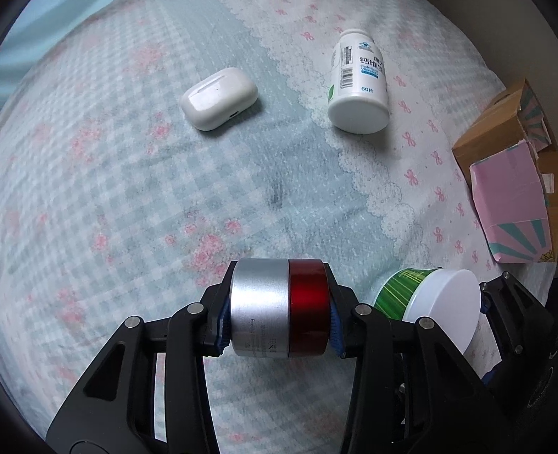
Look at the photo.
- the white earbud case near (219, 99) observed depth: 14 cm.
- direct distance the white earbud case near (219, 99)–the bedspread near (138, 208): 10 cm.
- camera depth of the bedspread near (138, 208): 14 cm.
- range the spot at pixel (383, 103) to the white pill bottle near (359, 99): 2 cm.
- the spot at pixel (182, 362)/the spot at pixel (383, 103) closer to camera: The spot at pixel (182, 362).
